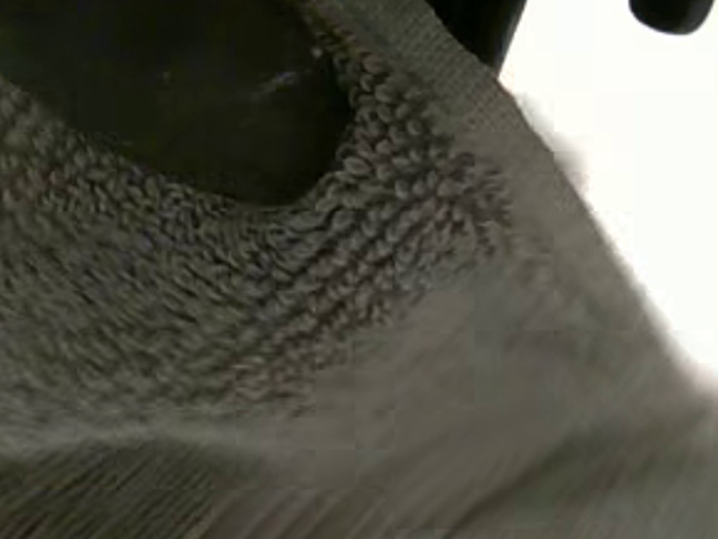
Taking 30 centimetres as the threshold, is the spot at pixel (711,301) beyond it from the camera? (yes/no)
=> yes
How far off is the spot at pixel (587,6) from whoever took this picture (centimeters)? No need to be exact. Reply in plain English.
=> The picture puts the spot at pixel (587,6) at a depth of 44 centimetres.
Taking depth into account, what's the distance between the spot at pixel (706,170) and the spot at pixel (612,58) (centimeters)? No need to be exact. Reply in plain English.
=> The spot at pixel (612,58) lies at a distance from the spot at pixel (706,170) of about 6 centimetres.
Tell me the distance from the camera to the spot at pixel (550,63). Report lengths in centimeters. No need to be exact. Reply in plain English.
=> Seen from the camera, the spot at pixel (550,63) lies at a depth of 40 centimetres.
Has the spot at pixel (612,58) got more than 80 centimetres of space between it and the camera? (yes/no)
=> no
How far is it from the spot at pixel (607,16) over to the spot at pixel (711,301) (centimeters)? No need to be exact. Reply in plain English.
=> The spot at pixel (711,301) lies at a distance from the spot at pixel (607,16) of about 15 centimetres.
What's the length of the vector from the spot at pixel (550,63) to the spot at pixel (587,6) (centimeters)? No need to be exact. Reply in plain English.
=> The direct distance between the spot at pixel (550,63) and the spot at pixel (587,6) works out to 6 centimetres.
